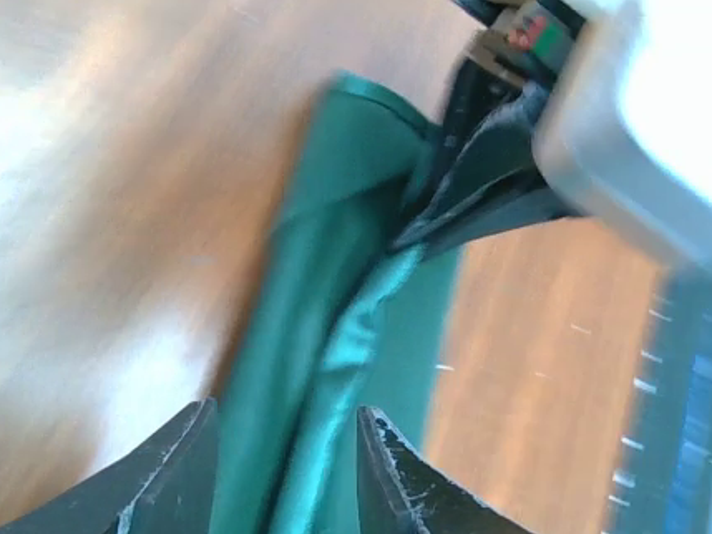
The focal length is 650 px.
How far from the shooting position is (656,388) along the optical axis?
430 mm

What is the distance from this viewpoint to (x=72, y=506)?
8.2 centimetres

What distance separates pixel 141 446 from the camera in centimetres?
10.9

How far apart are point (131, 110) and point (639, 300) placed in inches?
13.88

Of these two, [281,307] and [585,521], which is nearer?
[281,307]

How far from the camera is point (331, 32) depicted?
0.299m

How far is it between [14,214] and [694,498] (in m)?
0.440

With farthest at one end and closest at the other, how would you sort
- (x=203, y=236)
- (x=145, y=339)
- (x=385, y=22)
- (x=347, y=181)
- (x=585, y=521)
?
(x=585, y=521), (x=385, y=22), (x=347, y=181), (x=203, y=236), (x=145, y=339)

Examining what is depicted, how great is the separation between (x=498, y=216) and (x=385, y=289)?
0.060 m

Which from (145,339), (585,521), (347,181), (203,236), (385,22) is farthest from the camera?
(585,521)

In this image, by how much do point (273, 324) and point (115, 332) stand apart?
0.185ft

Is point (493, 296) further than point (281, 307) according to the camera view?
Yes

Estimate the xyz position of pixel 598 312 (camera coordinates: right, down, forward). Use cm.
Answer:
(14.9, 2.8, 40.4)

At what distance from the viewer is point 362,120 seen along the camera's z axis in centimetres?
28.2

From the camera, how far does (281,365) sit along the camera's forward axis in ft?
0.770

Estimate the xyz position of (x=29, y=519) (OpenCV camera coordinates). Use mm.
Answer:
(-42, 32, 78)

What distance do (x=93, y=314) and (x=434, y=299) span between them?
15.1cm

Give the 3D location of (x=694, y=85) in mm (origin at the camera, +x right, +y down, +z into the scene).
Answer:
(53, -29, 107)

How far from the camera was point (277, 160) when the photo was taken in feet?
0.865

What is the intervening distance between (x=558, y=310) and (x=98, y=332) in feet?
0.863

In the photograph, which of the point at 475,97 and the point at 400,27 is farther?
the point at 400,27

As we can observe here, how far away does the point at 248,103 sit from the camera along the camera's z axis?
0.260 meters

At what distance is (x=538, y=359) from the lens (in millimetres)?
354
